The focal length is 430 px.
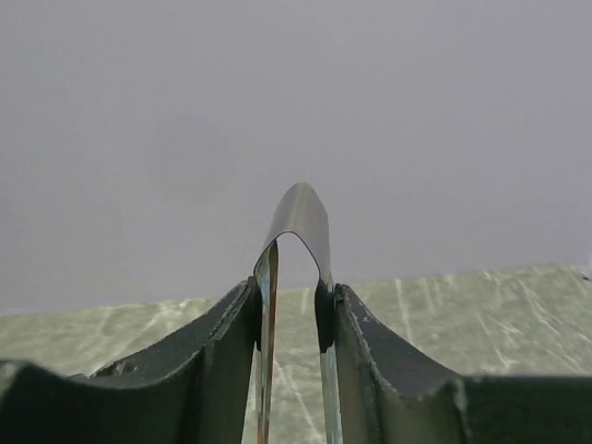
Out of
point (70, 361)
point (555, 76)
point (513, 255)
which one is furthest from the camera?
point (513, 255)

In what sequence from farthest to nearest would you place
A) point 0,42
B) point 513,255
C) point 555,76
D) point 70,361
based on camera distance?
point 513,255
point 555,76
point 70,361
point 0,42

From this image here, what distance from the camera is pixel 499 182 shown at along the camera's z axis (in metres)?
0.64

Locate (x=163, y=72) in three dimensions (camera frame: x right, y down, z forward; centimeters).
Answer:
(-14.7, -16.6, 48.9)

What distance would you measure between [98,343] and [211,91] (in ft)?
1.12

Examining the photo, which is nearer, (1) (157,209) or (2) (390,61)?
(2) (390,61)

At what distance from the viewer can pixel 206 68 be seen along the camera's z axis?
493mm

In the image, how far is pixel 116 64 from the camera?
1.565ft

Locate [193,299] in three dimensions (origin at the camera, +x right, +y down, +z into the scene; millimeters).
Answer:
(-148, 113, 624)

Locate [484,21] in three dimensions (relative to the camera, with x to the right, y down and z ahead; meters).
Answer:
(0.228, -0.243, 0.517)

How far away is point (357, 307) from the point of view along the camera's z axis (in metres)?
0.12

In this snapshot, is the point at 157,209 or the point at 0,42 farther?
the point at 157,209

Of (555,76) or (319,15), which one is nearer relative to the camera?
(319,15)

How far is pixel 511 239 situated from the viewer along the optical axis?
27.47 inches

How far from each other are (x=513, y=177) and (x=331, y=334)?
0.61m

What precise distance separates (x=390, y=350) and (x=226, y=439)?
46 mm

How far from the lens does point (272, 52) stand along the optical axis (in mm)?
496

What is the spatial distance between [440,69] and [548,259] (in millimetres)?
420

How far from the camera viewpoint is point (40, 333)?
0.55 m

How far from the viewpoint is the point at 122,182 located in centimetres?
54.0

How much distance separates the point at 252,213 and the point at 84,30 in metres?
0.28

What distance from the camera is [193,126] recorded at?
52.3 centimetres

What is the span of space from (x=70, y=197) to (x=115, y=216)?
5.5cm
